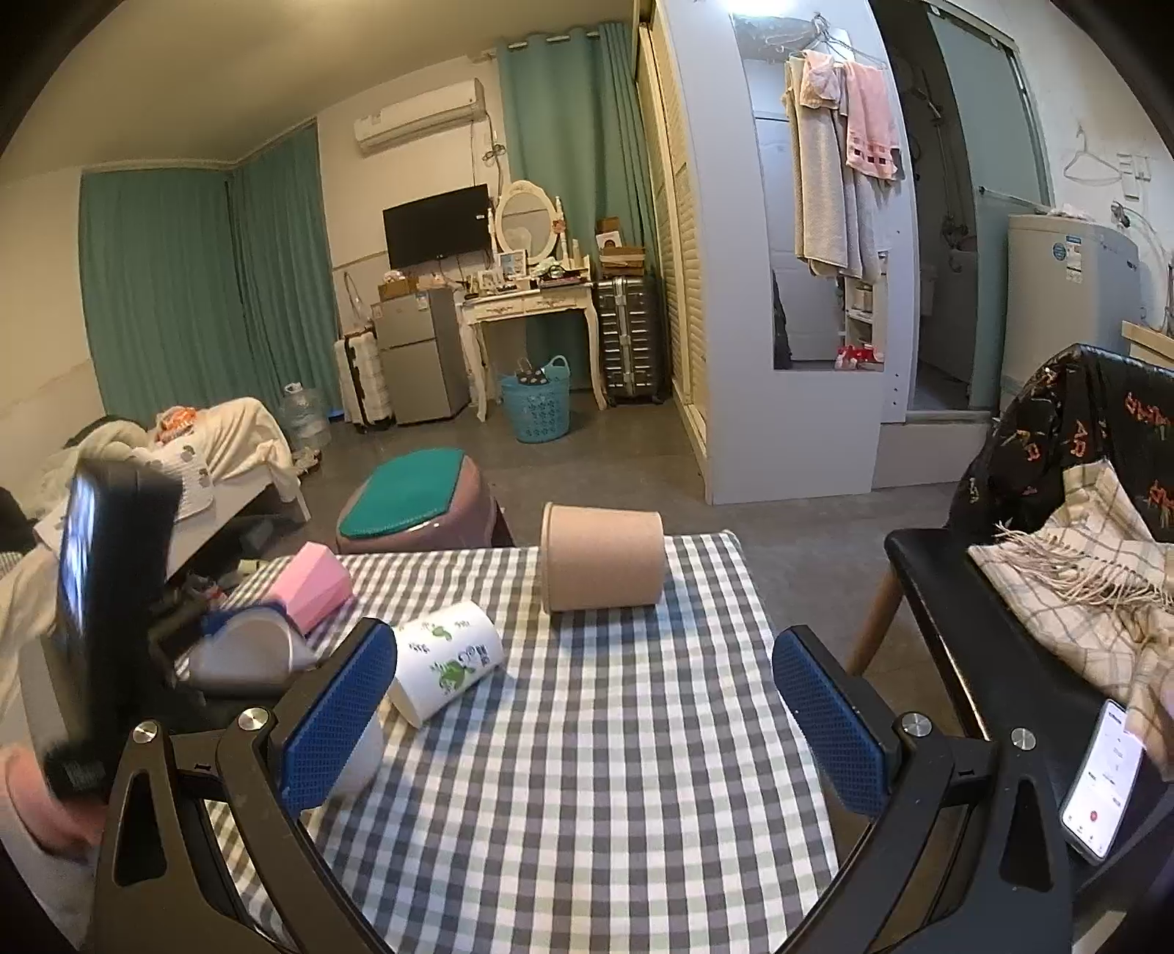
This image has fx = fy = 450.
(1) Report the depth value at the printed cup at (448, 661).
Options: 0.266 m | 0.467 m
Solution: 0.266 m
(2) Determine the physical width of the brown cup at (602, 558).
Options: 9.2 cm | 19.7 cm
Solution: 9.2 cm
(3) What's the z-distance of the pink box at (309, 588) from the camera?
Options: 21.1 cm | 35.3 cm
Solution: 35.3 cm
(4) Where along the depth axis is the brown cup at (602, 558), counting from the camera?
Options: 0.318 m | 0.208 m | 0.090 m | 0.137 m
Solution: 0.318 m
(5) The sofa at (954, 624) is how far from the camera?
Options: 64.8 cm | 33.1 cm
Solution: 33.1 cm
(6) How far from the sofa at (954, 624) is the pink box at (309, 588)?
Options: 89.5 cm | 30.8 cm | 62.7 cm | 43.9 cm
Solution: 62.7 cm
